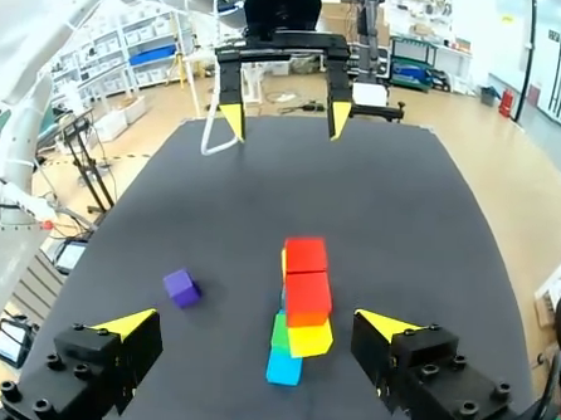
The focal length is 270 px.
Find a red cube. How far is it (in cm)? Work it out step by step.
Position in the image: (306, 255)
Endpoints: (286, 255), (326, 255)
Span in the image = 326 - 286 = 40 px
Real span: about 3.0 cm
Depth = focal length * real span / span in the image = 270 * 3.0 / 40 = 20.2 cm
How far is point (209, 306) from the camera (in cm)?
29.8
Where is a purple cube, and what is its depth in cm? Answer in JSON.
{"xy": [180, 287], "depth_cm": 28.5}
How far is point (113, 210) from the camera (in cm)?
44.2
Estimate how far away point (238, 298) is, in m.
0.304
